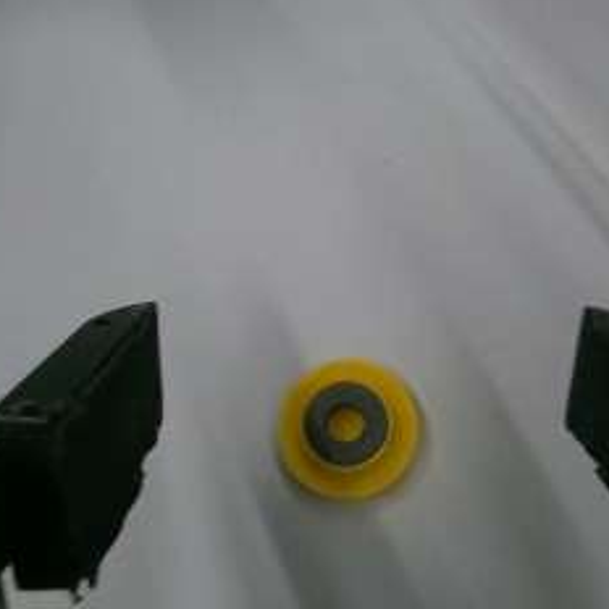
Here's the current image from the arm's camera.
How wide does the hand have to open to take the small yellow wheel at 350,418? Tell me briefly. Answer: Looks like 3.0 centimeters.
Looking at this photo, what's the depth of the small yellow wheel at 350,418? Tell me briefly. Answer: Roughly 12.6 centimeters from the viewpoint.
